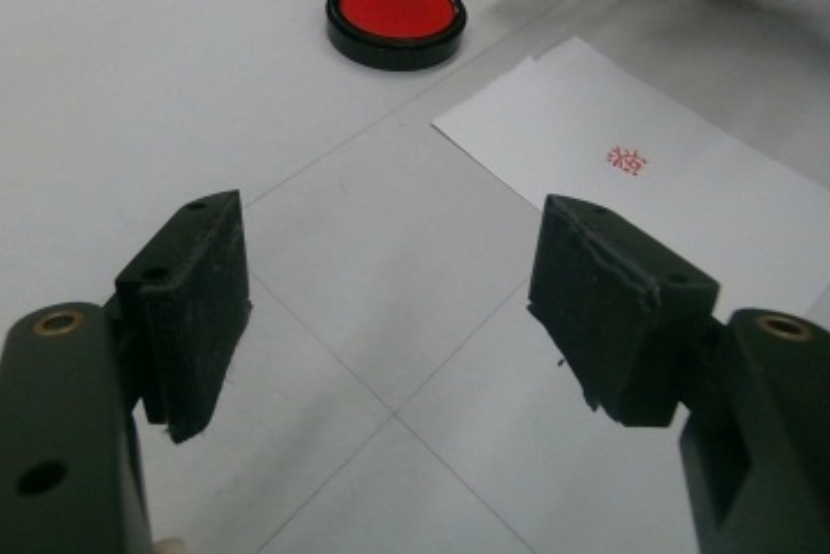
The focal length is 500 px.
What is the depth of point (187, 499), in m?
0.133
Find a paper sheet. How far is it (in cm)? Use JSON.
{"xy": [570, 128], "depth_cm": 22.0}
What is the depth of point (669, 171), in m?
0.209
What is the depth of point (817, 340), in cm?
7.0
